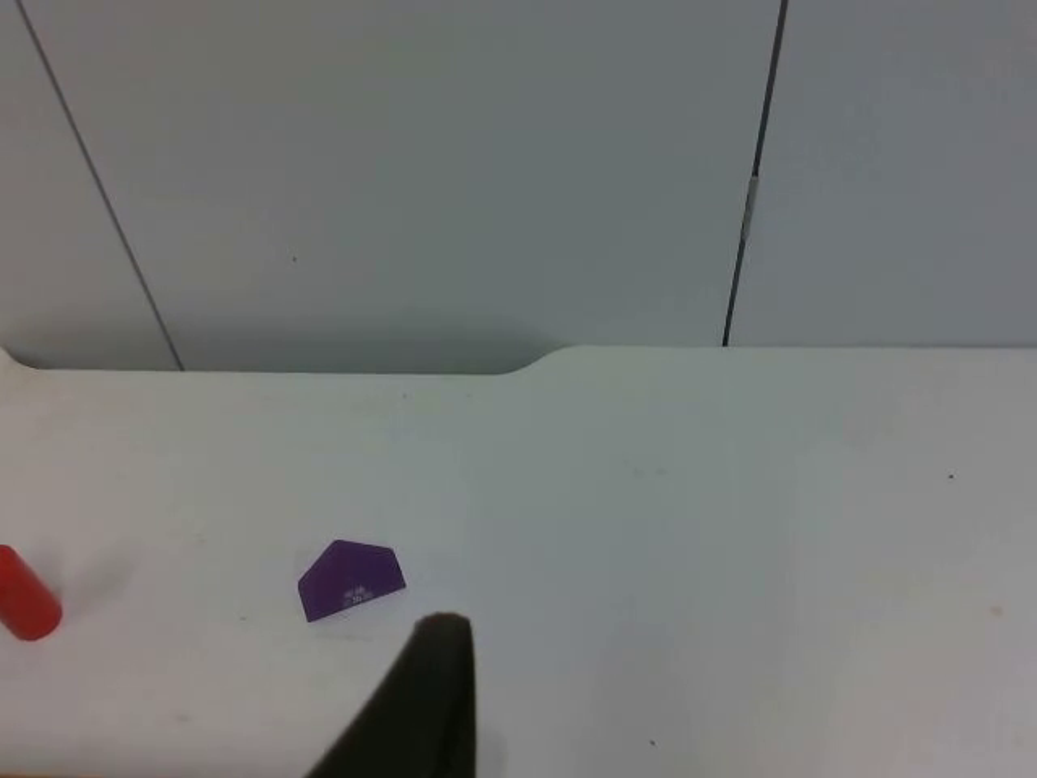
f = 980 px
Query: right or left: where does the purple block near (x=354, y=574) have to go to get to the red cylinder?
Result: Left
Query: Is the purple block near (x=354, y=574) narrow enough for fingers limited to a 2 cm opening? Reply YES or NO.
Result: NO
